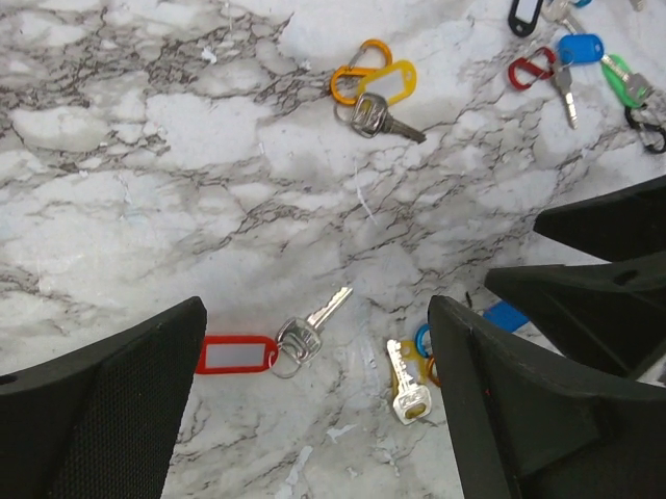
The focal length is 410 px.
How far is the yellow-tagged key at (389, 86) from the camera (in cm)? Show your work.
True size ~ 2.2 cm
Opposite edges: (381, 68), (396, 101)
Size in pixels = sqrt((396 - 381)**2 + (101 - 68)**2) = 36 px
Depth = focal length * true size / size in pixels = 410 * 2.2 / 36 = 25.1 cm
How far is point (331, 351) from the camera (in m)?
0.236
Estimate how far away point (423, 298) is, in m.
0.258
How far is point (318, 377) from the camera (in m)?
0.232
